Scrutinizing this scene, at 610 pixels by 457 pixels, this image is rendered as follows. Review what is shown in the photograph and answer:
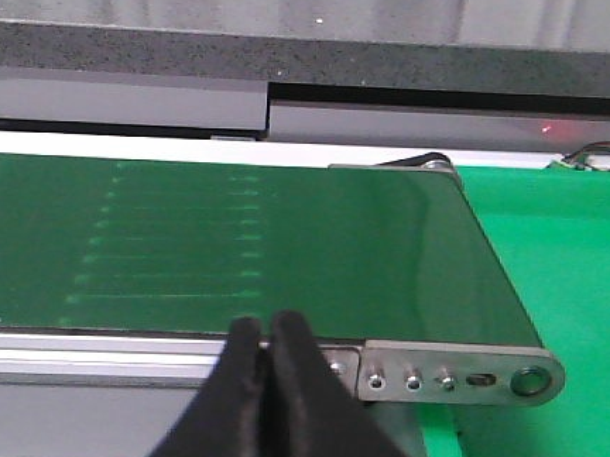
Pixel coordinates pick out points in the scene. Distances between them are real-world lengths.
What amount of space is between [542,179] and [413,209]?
0.173 m

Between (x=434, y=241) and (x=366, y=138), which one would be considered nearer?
(x=434, y=241)

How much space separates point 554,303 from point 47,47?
408 millimetres

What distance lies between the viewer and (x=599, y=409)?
0.363 metres

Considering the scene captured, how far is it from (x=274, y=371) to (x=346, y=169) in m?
0.320

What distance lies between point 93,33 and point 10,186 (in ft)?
0.690

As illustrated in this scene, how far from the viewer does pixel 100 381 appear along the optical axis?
0.293 m

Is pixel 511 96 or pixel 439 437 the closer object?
pixel 439 437

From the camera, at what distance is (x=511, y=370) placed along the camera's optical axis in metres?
0.289

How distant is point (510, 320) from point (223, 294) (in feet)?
0.399

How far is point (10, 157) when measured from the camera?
0.384 metres

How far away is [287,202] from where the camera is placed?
0.371 metres

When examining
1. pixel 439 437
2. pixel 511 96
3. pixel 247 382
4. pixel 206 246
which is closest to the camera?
pixel 247 382

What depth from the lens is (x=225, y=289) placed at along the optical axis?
0.999ft

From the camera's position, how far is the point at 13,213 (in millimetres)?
339

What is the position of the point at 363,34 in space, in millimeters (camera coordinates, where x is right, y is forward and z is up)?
(48, 562, 158)

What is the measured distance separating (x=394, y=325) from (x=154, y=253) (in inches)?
4.49

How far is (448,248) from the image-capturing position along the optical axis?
34.7cm

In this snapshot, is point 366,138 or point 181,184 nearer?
point 181,184

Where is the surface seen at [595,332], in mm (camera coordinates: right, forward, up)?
(165, 417, -58)

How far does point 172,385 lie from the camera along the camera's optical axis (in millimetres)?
309

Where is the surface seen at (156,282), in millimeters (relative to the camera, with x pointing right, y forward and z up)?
(-65, 304, -24)

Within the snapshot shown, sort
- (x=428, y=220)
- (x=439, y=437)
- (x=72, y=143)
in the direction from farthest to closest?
(x=72, y=143)
(x=428, y=220)
(x=439, y=437)
